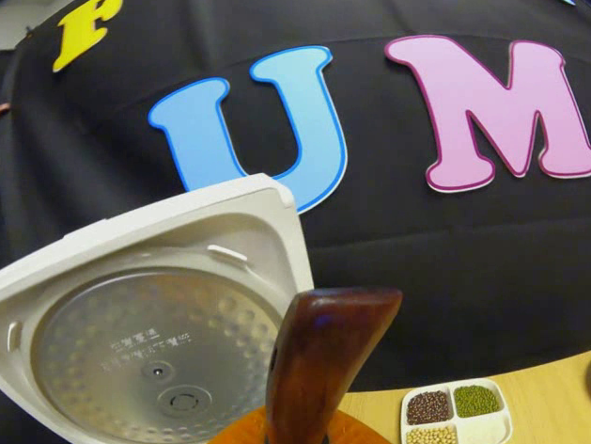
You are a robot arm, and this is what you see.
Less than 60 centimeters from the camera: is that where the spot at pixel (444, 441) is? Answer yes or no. yes
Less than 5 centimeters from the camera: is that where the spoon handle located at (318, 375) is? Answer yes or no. no
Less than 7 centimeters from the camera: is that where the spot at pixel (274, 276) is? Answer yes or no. no
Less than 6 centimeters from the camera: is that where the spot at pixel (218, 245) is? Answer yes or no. no
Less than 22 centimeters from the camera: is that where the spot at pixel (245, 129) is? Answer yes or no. no
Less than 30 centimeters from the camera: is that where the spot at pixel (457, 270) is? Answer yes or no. no
